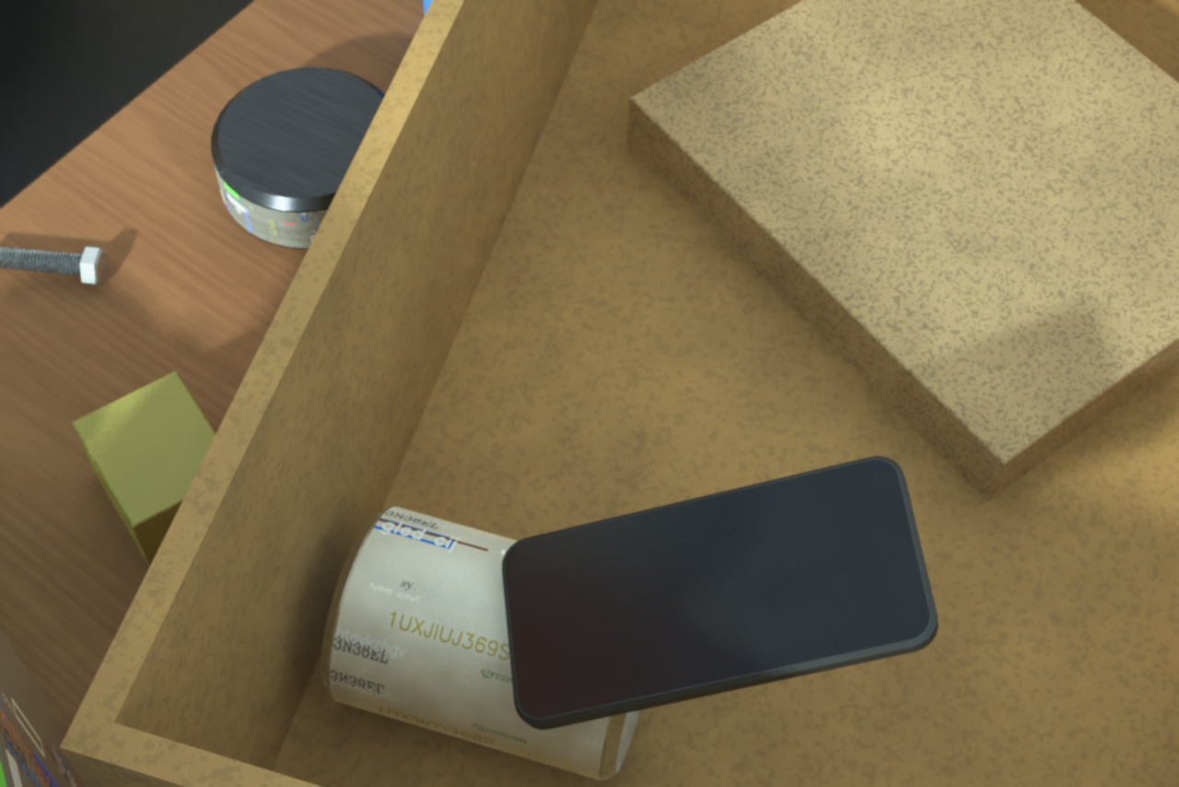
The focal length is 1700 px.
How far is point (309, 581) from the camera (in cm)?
61.4
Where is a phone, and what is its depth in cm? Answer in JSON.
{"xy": [717, 594], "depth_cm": 56.0}
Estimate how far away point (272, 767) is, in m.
0.630
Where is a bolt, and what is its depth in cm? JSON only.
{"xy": [58, 263], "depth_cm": 74.5}
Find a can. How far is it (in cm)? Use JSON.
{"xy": [290, 149], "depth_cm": 75.2}
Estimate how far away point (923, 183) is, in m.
0.747
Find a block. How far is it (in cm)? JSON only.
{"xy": [147, 455], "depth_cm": 66.0}
